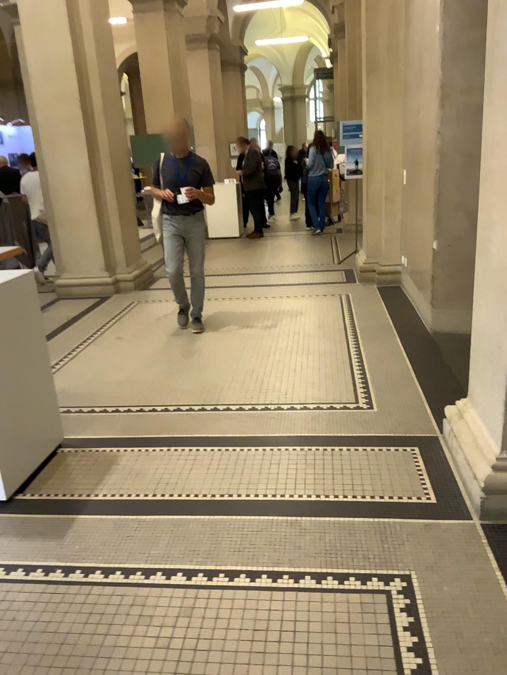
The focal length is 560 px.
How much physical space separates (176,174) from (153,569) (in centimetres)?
344

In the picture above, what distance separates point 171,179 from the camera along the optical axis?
473 cm

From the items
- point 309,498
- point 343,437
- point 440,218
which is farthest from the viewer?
point 440,218

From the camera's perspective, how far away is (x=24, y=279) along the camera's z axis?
112 inches

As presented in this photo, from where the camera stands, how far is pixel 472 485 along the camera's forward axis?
93.3 inches

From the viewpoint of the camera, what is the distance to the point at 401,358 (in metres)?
4.09

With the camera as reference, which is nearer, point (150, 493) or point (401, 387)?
point (150, 493)

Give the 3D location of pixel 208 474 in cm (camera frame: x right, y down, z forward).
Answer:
(-23, 69, 278)

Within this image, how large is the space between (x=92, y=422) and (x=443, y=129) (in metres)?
3.25

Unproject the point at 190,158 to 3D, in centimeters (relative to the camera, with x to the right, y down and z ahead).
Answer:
(-54, -150, 477)

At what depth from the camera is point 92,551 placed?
7.47 ft

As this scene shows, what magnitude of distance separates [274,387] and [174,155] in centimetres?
226

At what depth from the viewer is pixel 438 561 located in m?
2.10

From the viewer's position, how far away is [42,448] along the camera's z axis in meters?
2.95

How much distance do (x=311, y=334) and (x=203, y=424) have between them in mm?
1684

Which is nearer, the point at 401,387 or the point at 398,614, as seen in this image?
the point at 398,614

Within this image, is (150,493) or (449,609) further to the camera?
(150,493)

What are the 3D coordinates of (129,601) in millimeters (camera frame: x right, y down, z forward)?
(-445, 946, 2004)

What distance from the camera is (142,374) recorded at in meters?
4.11

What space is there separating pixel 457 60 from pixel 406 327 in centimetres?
205

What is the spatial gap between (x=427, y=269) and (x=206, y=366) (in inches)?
80.0

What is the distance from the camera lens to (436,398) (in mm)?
3479

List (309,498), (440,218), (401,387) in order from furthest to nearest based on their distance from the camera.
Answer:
(440,218)
(401,387)
(309,498)
